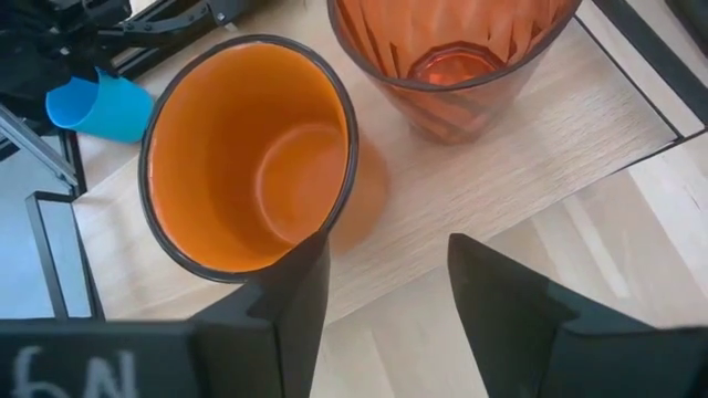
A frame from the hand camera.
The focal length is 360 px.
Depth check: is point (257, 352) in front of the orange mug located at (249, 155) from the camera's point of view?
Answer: yes
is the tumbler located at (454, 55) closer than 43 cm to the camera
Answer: yes
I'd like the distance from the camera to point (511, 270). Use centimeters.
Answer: 8.4 cm
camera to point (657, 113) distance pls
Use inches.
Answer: 7.7 in
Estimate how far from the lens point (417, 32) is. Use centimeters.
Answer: 20.9 cm
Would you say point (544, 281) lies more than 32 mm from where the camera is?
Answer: yes
